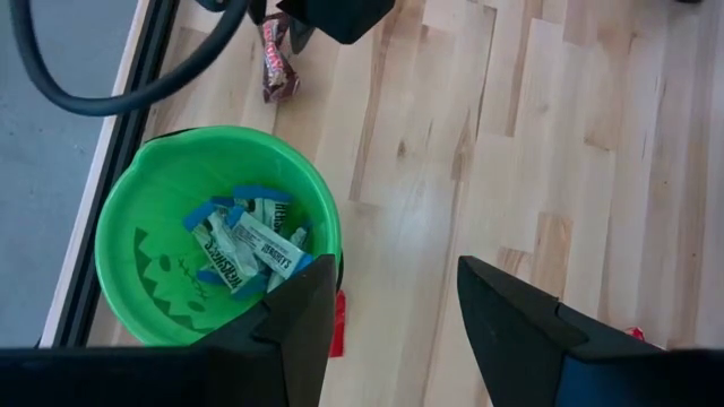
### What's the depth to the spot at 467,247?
I'd say 41.0cm.

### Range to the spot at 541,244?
41.9cm.

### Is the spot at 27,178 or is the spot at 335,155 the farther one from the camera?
I think the spot at 27,178.

